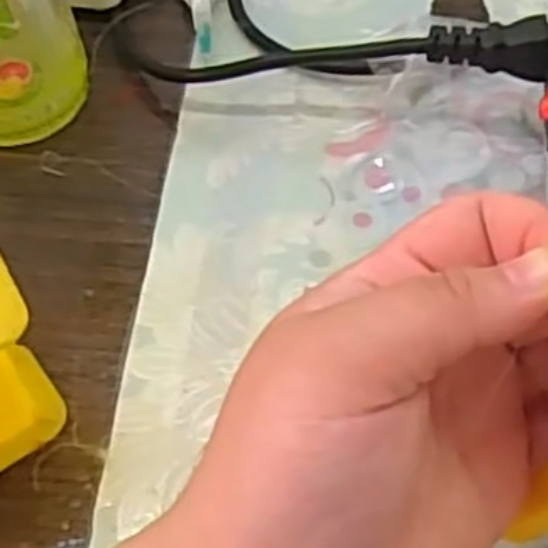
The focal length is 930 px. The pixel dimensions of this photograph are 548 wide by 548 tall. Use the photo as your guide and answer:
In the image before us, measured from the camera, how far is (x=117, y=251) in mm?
380

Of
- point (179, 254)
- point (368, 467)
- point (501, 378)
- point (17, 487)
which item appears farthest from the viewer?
point (179, 254)

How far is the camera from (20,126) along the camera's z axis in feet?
1.30

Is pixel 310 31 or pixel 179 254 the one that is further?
pixel 310 31

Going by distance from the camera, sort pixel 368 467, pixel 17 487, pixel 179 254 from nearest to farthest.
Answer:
pixel 368 467
pixel 17 487
pixel 179 254

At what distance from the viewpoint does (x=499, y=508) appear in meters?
0.23

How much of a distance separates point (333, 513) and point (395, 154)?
9.31 inches

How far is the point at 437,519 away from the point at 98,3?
319mm

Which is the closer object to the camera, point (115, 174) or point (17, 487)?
point (17, 487)

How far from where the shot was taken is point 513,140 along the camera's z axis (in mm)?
390

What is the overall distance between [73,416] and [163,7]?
0.22 m

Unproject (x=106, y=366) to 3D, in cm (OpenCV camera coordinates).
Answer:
(-6.2, 3.4, 34.9)

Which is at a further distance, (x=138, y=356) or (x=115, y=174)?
(x=115, y=174)

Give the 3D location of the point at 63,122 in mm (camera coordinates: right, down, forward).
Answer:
(-92, -67, 416)

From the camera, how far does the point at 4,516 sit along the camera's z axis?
12.59 inches

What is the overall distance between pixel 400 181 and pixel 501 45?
69 millimetres

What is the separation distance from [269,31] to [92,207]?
4.77 inches

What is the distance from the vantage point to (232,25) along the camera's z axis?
442 mm

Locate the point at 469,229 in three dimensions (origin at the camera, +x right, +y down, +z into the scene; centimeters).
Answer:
(4.5, -1.0, 21.1)

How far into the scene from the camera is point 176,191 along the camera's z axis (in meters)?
0.39

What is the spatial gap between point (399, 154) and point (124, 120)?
126 mm

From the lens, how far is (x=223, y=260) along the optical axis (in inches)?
14.71

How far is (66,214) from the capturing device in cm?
38.9
